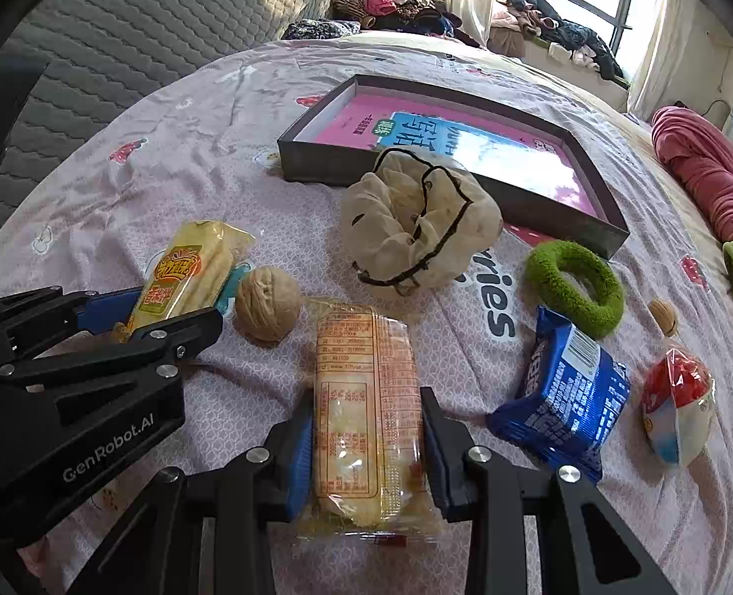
Operator: Tell me how far into the scene the blue biscuit packet near [562, 393] sits, measured from the camera. (Unit: mm) Reply in plain English.
Robot: It's roughly 104 mm from the lens.
Operator: i need the depth for the shallow dark box near [322, 162]
(Unit: mm) Reply in plain English.
Robot: The shallow dark box near [322, 162] sits about 217 mm away.
Operator: Estimate how far from the lens pixel [581, 407] is. (Unit: mm) Reply in plain English.
Robot: It's roughly 101 mm from the lens.
Operator: Depth of pixel [355, 277] from the viewer? (Unit: mm) Reply in plain English.
Robot: Roughly 167 mm.
Operator: I need to know which of pixel [419, 165] and pixel [164, 284] is farther from the camera. Reply in plain English.
Robot: Pixel [419, 165] is further.
Operator: How far into the scene is pixel [156, 271], counting from the camera? (Unit: mm) Reply in plain English.
Robot: I'd say 132 mm.
Operator: I need to know: is pixel [233, 139] nearer the camera than pixel [322, 506] is?
Robot: Nope.
